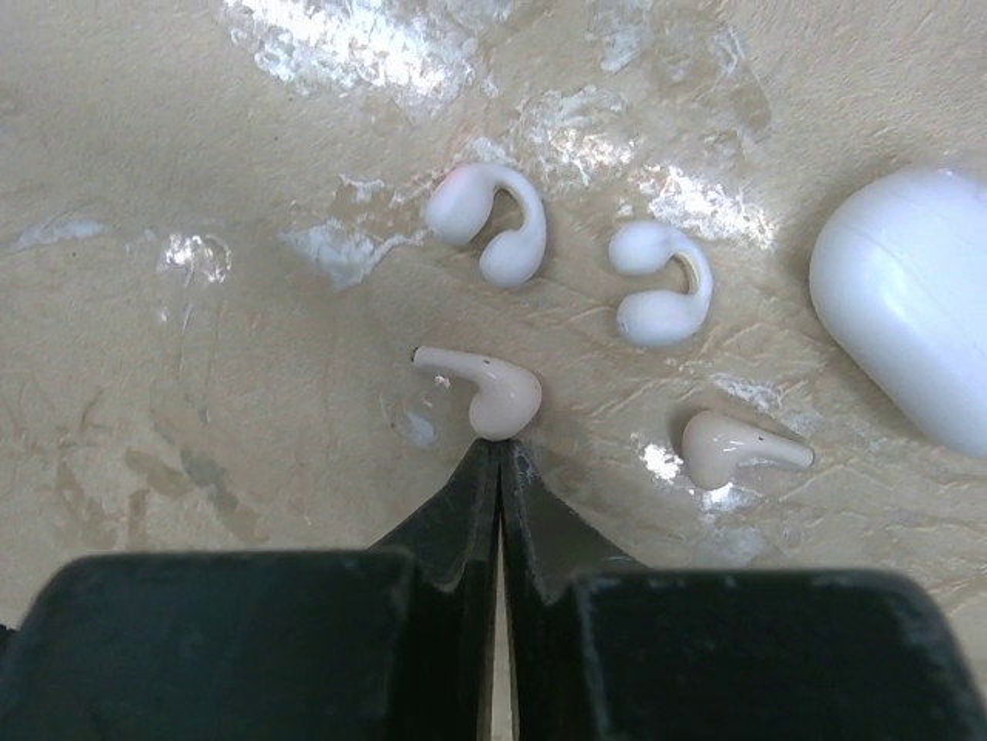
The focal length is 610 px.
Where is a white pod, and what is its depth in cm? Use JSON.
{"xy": [653, 317], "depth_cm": 12.8}
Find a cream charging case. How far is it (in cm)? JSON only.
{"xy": [899, 255], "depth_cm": 11.4}
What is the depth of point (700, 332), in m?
0.14
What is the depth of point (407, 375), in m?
0.15
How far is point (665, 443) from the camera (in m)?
0.15
